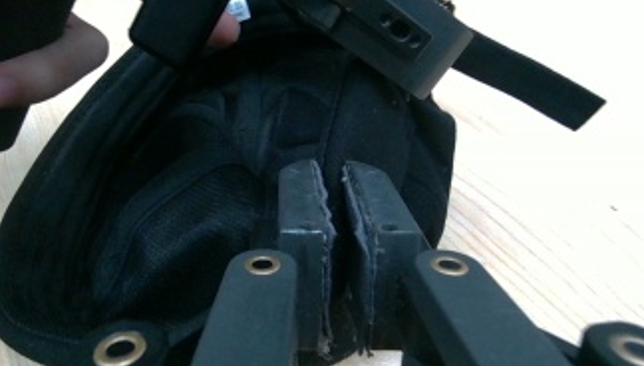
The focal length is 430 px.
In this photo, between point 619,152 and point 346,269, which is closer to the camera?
point 346,269

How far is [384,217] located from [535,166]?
7.37 inches

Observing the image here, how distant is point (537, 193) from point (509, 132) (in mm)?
46

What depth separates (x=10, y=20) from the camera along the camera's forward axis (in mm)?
120

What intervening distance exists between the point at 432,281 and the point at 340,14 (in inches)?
2.37

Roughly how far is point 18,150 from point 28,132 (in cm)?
1.5

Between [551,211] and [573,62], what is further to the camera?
[573,62]

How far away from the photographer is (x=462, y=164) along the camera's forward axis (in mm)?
235

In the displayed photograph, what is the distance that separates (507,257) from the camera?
0.20 m

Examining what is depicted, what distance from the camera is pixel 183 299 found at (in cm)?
12.8

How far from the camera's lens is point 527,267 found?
197 millimetres

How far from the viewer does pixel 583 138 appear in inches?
10.02

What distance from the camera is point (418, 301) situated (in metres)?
0.07

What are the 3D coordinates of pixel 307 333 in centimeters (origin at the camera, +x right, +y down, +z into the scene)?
(-0.3, 2.6, 7.7)

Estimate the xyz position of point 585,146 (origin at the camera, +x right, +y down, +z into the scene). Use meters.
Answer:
(0.146, -0.021, 0.249)

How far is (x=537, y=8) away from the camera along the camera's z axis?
0.35 metres

